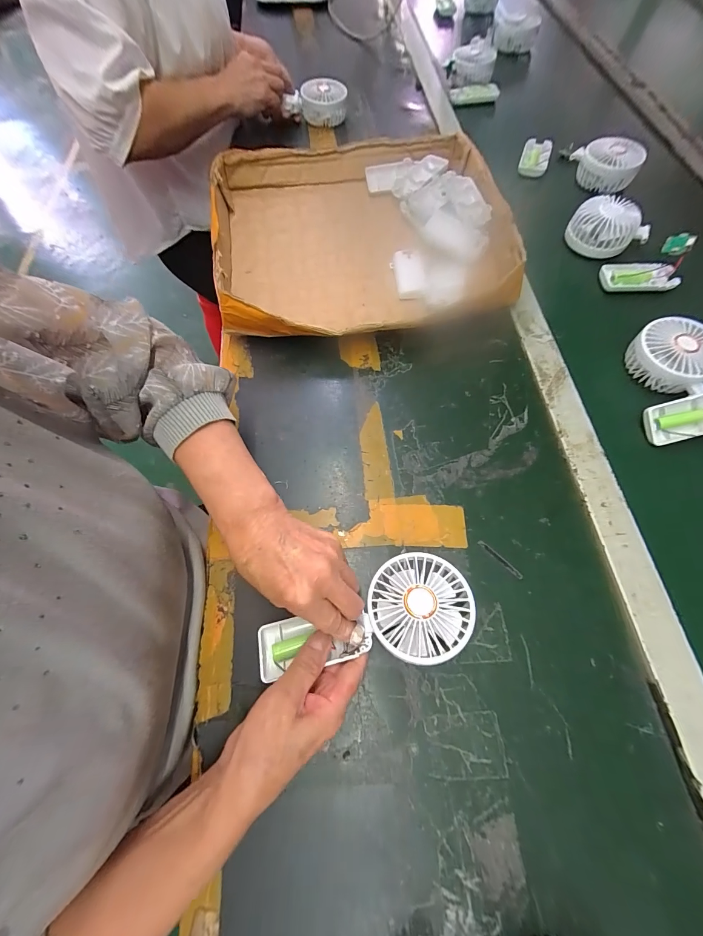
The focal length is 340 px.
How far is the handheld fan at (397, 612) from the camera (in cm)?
29.2
